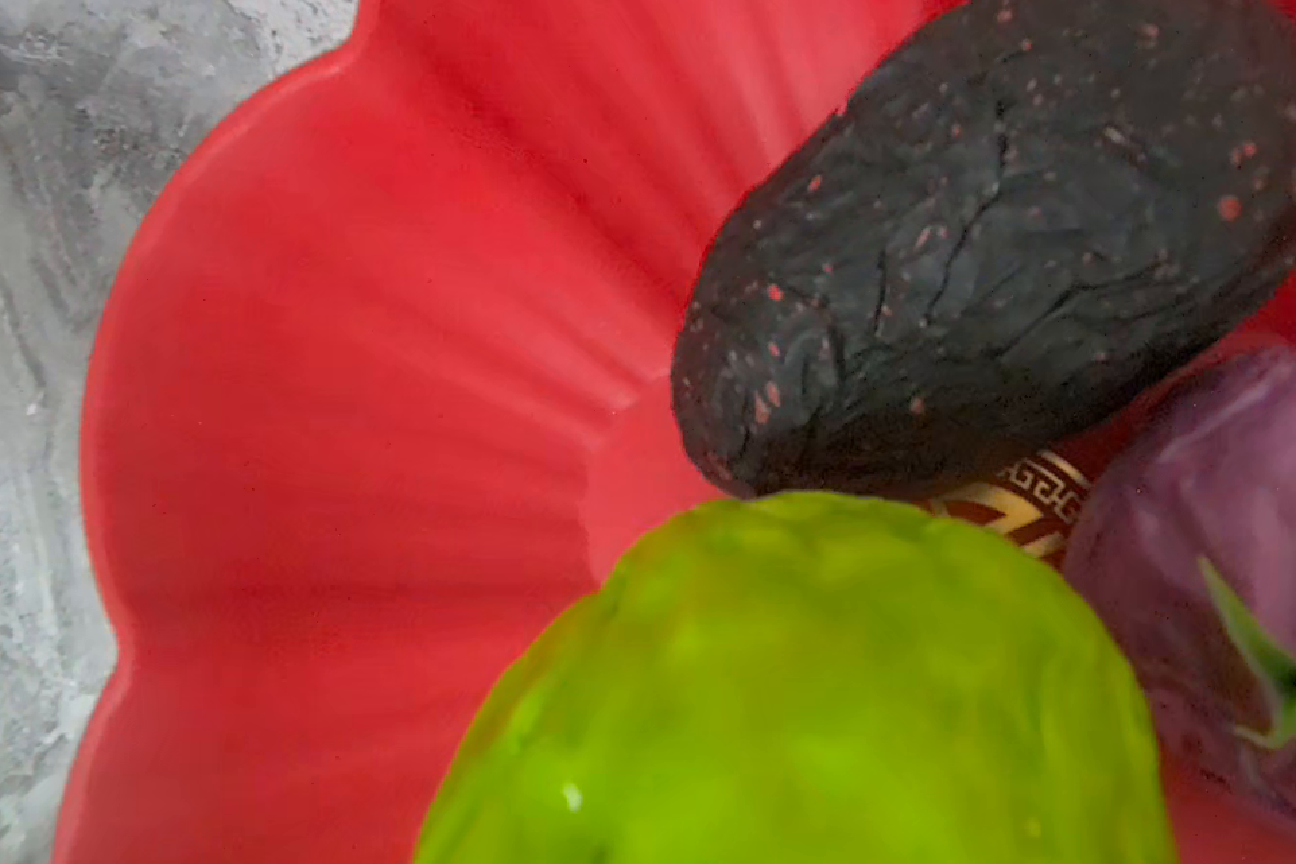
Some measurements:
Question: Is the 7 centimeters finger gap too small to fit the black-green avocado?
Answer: No

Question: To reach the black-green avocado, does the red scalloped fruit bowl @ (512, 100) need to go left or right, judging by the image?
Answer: right

